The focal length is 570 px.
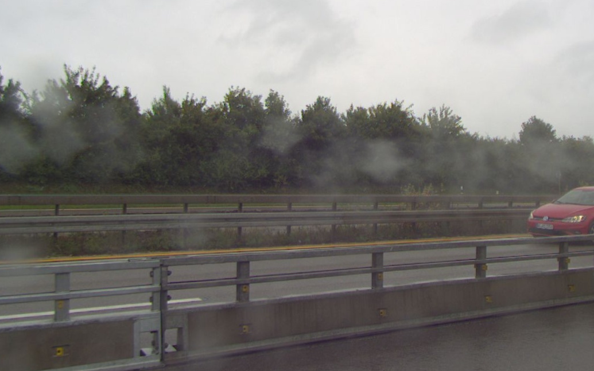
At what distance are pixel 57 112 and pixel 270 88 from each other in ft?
48.9

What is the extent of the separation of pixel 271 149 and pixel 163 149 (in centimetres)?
806

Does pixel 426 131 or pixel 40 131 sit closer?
pixel 40 131

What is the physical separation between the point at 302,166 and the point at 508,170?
22.1 m

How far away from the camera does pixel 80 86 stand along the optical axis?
3628 cm

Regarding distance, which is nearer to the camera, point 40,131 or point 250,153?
point 40,131

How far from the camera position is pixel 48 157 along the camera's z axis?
3477cm

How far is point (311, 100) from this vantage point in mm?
44940

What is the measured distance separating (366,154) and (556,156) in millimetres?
24173

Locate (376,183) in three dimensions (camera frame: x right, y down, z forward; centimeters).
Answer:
(646, -14, 4591)

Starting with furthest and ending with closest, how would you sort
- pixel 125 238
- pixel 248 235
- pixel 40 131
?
pixel 40 131
pixel 248 235
pixel 125 238

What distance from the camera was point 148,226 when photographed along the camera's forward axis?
12266mm

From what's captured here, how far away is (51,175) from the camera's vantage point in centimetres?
3499

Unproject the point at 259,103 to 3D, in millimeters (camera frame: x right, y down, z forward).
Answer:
(-2857, -5969, 42717)

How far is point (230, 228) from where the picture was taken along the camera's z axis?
46.4 feet

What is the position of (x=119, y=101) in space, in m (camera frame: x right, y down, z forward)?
(-11.54, -5.24, 37.00)

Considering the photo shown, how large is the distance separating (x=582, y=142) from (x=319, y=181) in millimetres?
33835

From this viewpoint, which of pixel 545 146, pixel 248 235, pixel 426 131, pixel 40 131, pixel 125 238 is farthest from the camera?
pixel 545 146

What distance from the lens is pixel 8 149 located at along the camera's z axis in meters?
33.8

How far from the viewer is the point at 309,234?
1426 cm

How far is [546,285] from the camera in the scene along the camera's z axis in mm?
7027

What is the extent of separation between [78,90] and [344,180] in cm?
2048

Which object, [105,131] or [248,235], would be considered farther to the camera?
[105,131]
